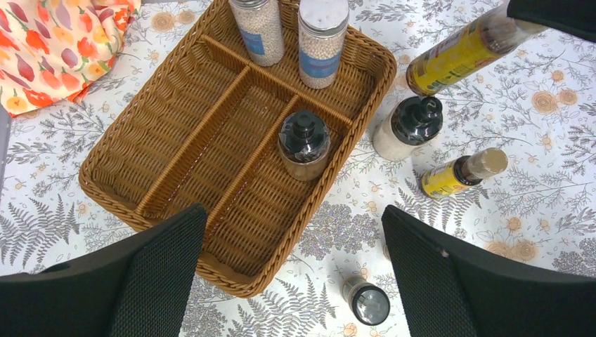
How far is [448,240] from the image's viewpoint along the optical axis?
9.8 cm

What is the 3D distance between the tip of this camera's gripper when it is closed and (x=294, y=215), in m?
0.289

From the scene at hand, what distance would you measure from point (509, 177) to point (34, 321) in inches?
21.52

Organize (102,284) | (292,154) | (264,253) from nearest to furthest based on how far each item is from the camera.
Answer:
(102,284)
(292,154)
(264,253)

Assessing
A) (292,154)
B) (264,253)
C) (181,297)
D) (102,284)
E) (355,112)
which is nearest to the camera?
(102,284)

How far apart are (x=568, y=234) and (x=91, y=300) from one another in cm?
58.1

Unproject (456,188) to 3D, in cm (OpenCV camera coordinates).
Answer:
(19.4, 2.1, 37.1)

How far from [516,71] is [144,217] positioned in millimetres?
615

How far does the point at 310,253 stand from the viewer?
0.434 metres

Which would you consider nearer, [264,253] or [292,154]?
[292,154]

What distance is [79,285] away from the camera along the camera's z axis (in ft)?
0.204

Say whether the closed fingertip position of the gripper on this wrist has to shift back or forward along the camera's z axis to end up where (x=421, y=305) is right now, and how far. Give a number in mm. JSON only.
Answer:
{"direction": "back", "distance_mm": 45}

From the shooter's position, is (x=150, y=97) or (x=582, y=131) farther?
(x=582, y=131)

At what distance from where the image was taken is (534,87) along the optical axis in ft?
1.606

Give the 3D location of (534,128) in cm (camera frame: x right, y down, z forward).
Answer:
(37.3, -6.9, 47.4)

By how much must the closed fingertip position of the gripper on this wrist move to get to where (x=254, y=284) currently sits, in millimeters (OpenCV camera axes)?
(-53, 118, 215)

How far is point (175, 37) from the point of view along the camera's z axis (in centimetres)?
51.0

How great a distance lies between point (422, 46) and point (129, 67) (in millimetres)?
492

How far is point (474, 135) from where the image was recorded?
0.472 metres

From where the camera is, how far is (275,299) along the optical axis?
1.380ft

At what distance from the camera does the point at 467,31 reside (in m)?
0.243

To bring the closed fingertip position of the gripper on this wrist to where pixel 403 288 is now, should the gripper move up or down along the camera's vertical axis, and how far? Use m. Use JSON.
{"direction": "down", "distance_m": 0.029}

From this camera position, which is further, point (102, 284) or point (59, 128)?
point (59, 128)

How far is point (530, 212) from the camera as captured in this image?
0.446 metres

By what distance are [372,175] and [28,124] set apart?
0.549 m

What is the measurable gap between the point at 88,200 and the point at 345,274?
0.396 m

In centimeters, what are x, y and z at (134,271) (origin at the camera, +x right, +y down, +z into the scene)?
(-4.6, 2.8, 8.3)
